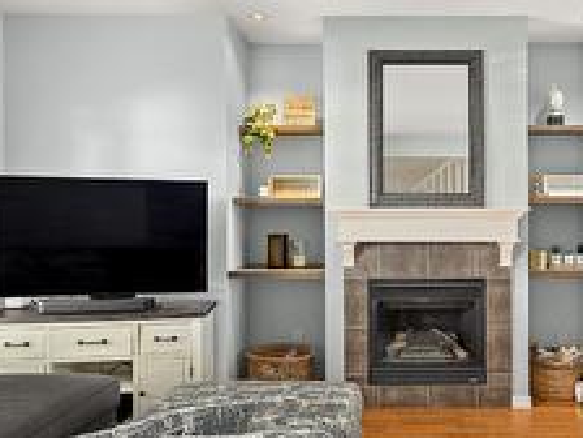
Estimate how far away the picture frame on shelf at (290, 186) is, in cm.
497.7
